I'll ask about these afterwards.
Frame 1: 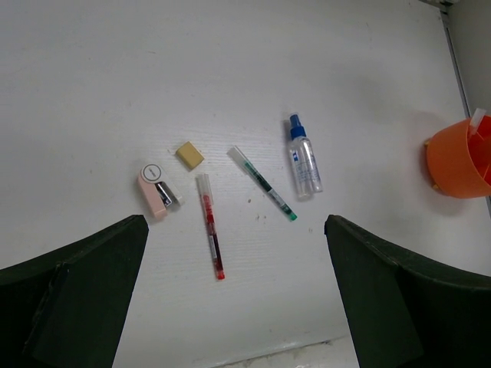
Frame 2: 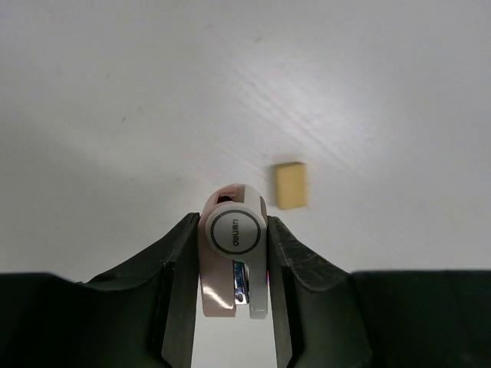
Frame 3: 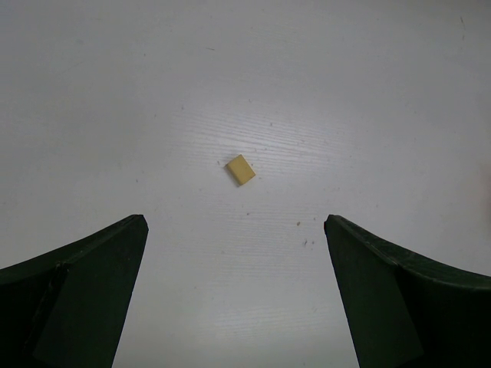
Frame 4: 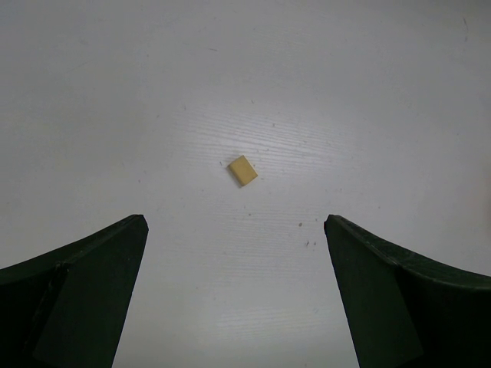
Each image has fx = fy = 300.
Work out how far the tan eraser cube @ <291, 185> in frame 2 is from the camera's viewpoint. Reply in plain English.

The range from the camera to the tan eraser cube @ <291, 185> in frame 2 is 21.5 cm.

